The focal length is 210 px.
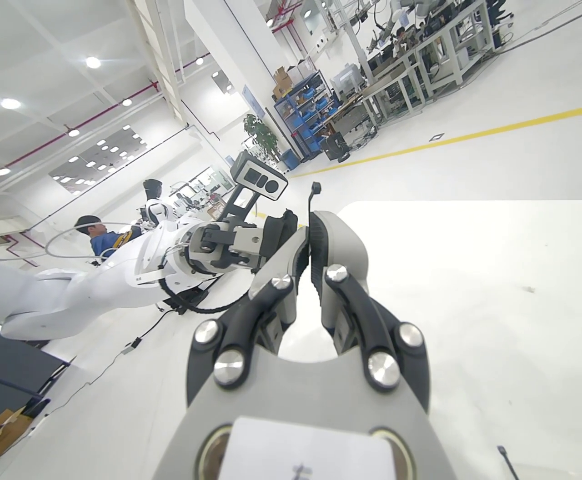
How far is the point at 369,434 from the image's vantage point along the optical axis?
47 mm

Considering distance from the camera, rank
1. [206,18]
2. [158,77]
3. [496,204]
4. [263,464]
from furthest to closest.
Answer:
[158,77], [206,18], [496,204], [263,464]

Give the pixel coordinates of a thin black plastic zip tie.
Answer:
(316, 187)

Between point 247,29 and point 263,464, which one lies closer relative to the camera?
point 263,464

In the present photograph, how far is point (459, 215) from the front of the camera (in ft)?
1.351

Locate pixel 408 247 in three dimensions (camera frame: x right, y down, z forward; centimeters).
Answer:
(21.0, 4.8, 42.4)

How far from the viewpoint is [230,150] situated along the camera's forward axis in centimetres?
661.8

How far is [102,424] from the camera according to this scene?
1.745m

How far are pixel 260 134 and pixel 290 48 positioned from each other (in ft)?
9.602

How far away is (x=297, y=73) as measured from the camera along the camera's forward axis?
14.172 feet

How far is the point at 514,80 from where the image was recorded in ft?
6.967

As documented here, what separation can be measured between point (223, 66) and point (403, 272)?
5833 mm

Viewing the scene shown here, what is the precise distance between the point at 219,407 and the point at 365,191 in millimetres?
2317

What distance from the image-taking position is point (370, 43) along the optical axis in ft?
11.291

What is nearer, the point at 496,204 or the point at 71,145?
the point at 496,204

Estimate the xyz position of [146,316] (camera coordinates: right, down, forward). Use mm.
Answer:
(-2605, 1471, 3251)

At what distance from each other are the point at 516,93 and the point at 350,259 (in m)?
2.947

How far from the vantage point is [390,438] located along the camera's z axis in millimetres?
46
